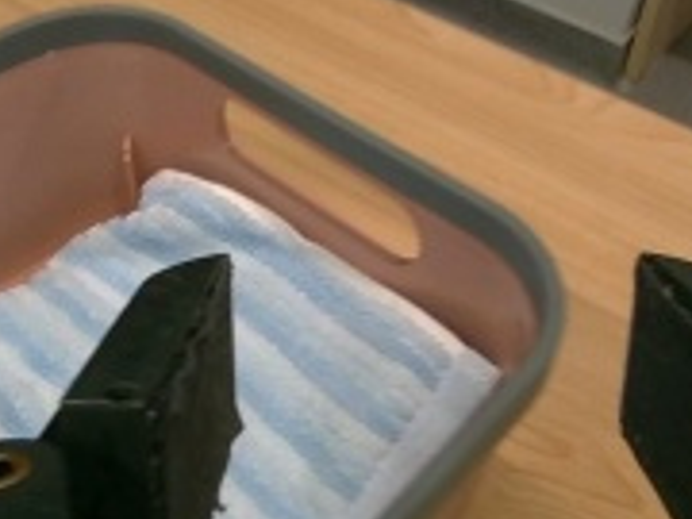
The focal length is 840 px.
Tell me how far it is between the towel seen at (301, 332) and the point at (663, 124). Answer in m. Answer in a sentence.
As the crow flies, the towel seen at (301, 332) to the point at (663, 124) is 0.224 meters.
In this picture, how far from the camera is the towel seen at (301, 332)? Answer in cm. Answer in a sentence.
From the viewpoint of this photo, the towel seen at (301, 332) is 24.7 centimeters away.
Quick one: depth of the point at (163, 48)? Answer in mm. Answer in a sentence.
The range from the camera to the point at (163, 48) is 267 millimeters.
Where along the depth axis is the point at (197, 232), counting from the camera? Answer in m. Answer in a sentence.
From the lens, the point at (197, 232) is about 0.270 meters away.
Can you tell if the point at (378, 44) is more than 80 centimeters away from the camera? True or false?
false
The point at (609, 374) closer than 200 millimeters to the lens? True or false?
false
